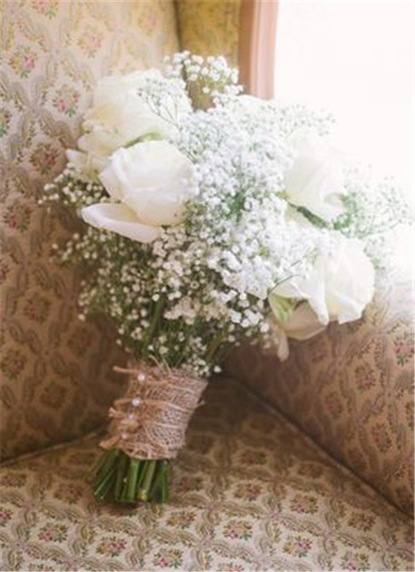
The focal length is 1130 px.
Along its longest axis, the white rose @ (122, 120) measures 9.5cm.
Along its longest axis, the white petal @ (119, 221) measures 5.4cm.
The width across the flower bouquet works out to 24.1cm.
The depth of the burlap wrap is 82.5cm.
The physical width of the burlap wrap comes out to 6.8cm.
The photo places the flower bouquet at a depth of 75.9cm.
